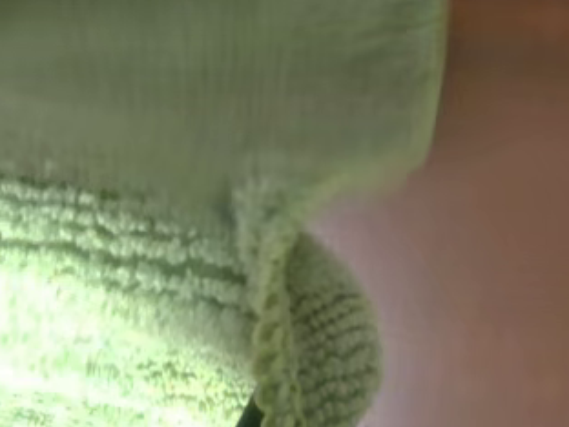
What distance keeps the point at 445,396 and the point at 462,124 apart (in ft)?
0.327

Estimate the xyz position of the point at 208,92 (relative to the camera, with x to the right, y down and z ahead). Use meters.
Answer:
(-0.026, -0.042, 0.203)

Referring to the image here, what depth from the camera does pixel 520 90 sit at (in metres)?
0.186

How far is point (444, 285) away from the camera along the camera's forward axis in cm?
20.7

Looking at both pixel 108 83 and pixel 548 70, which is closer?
pixel 548 70

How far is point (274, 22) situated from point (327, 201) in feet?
0.206

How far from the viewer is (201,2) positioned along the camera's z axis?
0.198m

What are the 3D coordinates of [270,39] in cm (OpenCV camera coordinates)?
(-0.5, -5.8, 19.7)

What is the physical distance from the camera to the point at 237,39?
199 mm

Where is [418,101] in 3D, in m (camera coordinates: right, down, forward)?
(0.044, -0.037, 0.193)

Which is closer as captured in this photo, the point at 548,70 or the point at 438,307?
the point at 548,70

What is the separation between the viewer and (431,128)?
0.194 m

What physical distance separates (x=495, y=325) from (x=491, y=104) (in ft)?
0.252

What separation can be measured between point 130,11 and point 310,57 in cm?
6.4

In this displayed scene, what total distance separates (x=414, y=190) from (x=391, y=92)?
3.4cm

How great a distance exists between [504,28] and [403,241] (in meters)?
0.076

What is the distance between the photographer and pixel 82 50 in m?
0.207

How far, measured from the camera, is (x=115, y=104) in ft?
0.676

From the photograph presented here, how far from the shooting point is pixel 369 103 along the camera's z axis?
7.73 inches

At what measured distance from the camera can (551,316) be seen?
8.01 inches
